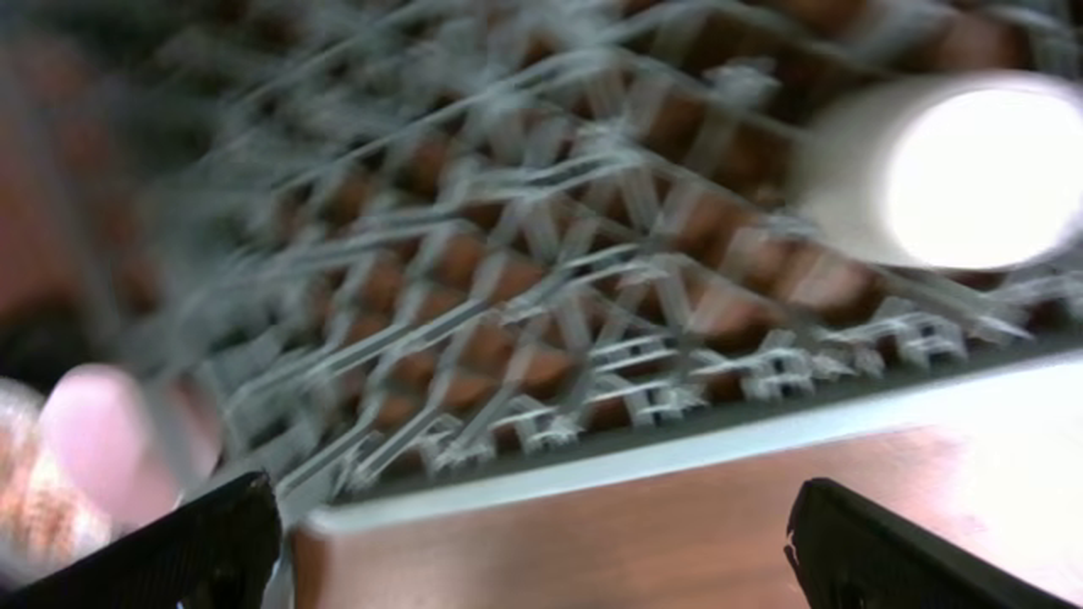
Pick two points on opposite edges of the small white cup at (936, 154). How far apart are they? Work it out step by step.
Actual size ≈ 6.0 cm
Endpoints: (936, 76), (936, 266)
Apparent size = 266 − 76 = 190 px
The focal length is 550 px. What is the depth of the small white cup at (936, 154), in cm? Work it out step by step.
Depth = focal length × actual size / apparent size = 550 × 6.0 / 190 = 17.4 cm
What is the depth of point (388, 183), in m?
0.319
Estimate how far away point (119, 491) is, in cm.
41.0
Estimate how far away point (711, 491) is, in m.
0.318
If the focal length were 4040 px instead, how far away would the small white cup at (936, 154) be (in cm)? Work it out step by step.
Depth = focal length × actual size / apparent size = 4040 × 6.0 / 190 = 127.6 cm
